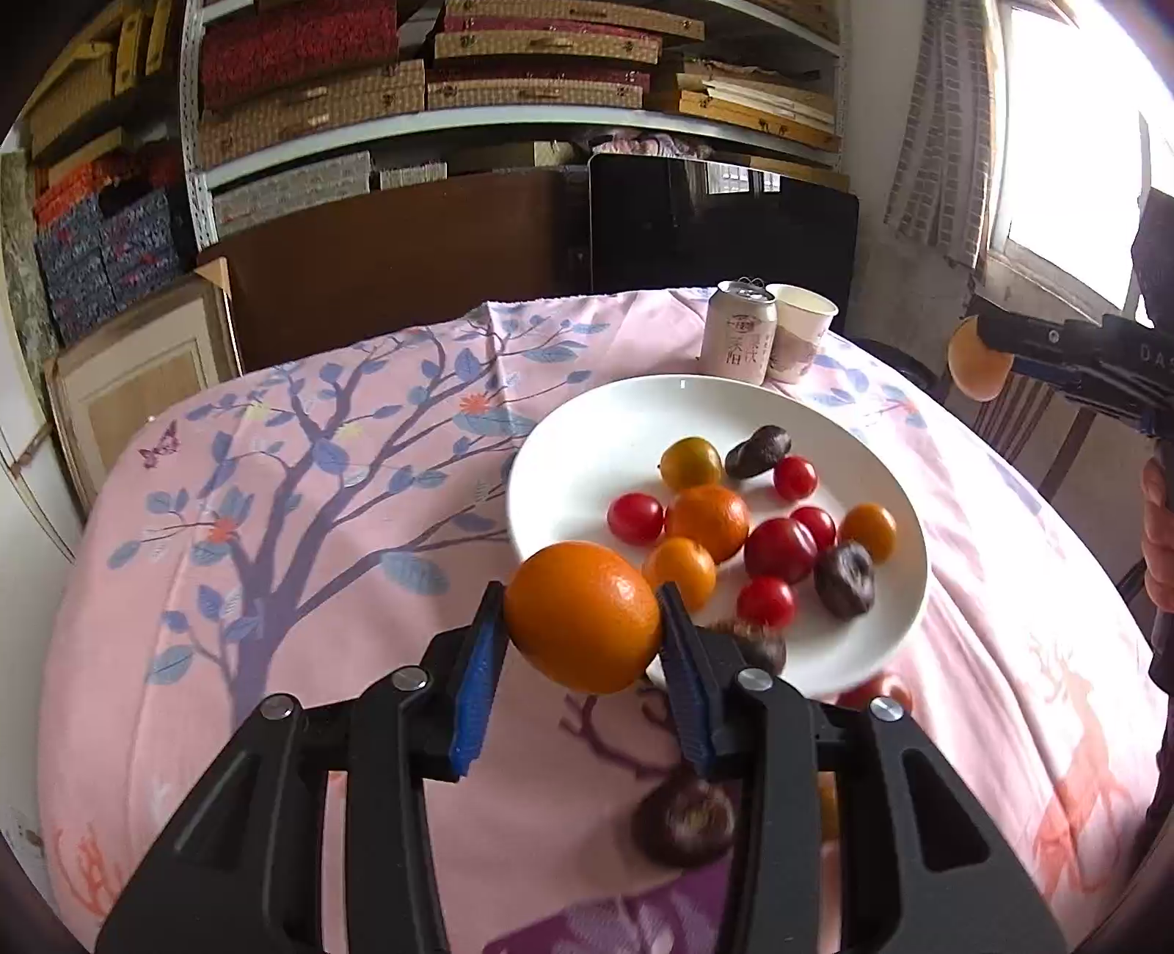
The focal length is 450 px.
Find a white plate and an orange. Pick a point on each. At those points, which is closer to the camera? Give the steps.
White plate: at (601, 448), depth ≈ 30.0 cm
Orange: at (580, 610), depth ≈ 9.5 cm
Comparison: 9.5 < 30.0
Answer: orange
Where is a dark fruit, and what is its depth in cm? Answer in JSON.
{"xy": [845, 584], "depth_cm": 19.4}
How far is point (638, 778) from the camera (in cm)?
16.1
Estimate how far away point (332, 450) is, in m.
0.32
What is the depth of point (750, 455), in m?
0.27
